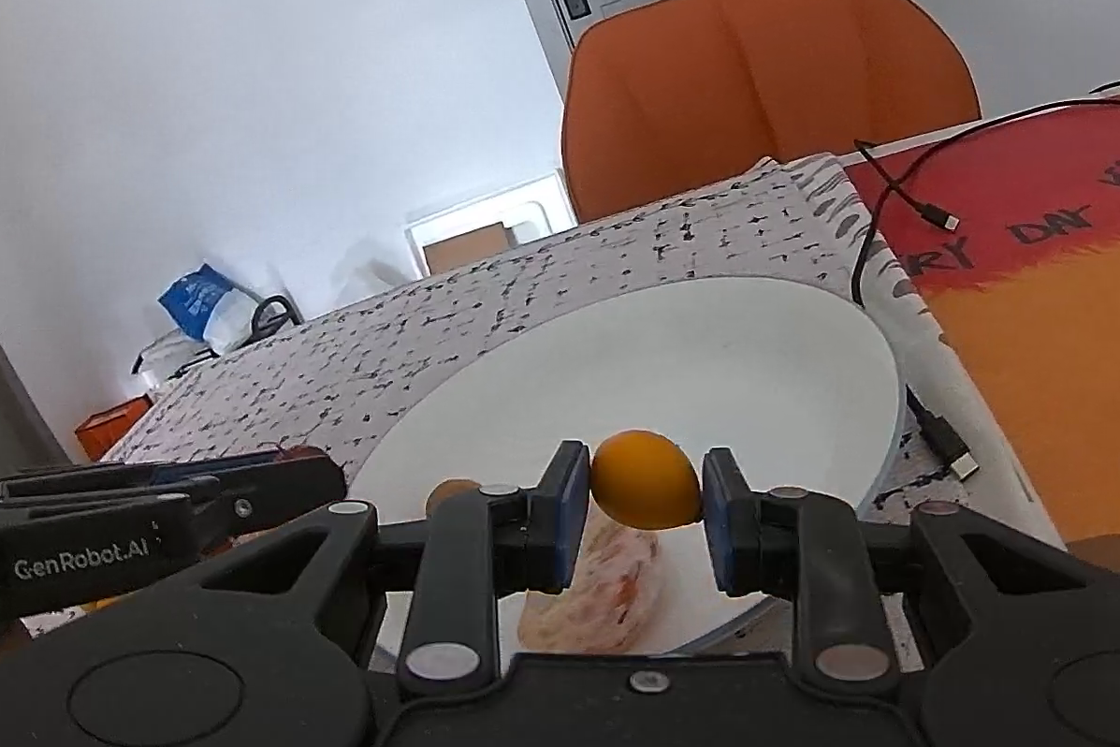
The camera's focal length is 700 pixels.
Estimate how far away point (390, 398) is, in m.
0.388
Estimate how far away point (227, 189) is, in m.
1.795
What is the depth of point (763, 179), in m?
0.513
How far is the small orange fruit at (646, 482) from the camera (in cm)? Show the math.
True size: about 1.9 cm
Edge pixels: (646, 431), (646, 531)
Size in pixels = 531 - 431 = 100 px
Distance from the camera = focal length * true size / size in pixels = 700 * 1.9 / 100 = 13.3 cm
